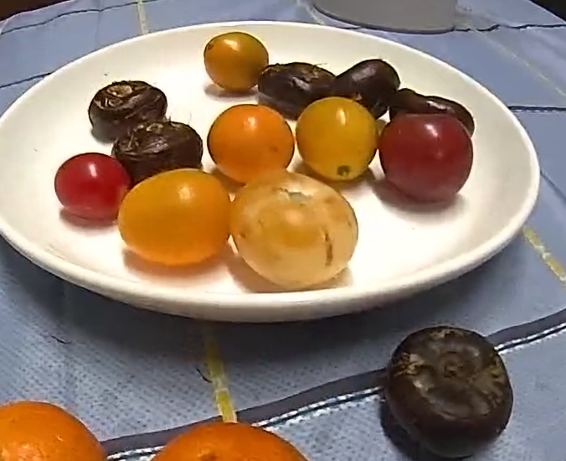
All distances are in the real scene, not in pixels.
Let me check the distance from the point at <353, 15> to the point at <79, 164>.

Approx. 33.4 centimetres

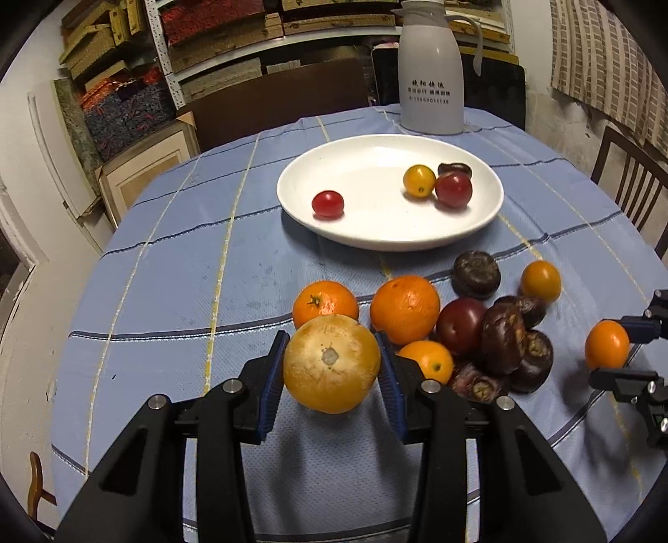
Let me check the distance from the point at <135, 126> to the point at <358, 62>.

Approx. 116.4 centimetres

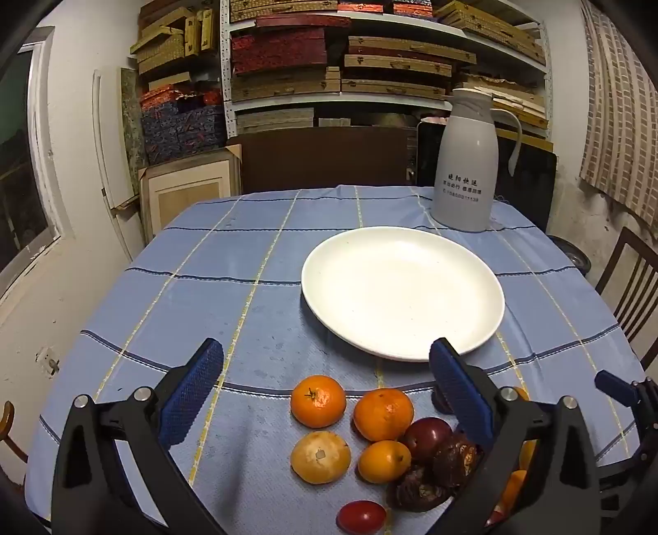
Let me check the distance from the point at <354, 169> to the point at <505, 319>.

Approx. 105.8 centimetres

